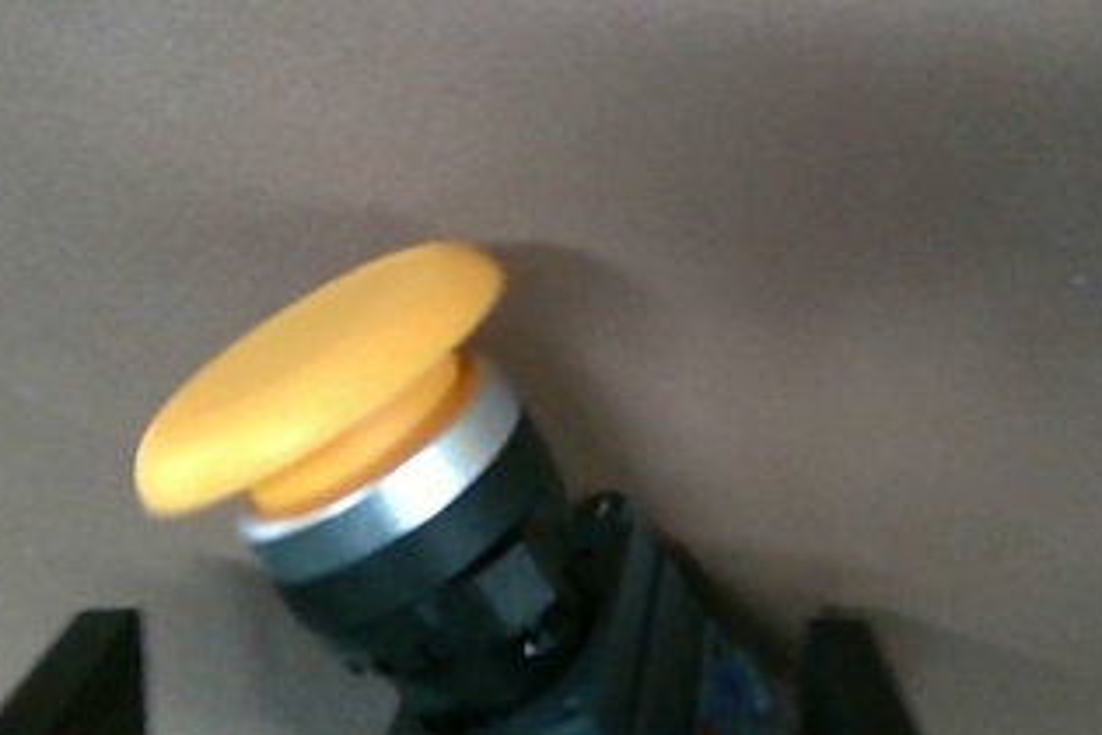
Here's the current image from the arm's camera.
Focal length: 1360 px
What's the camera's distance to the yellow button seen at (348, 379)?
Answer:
The depth is 116 millimeters.
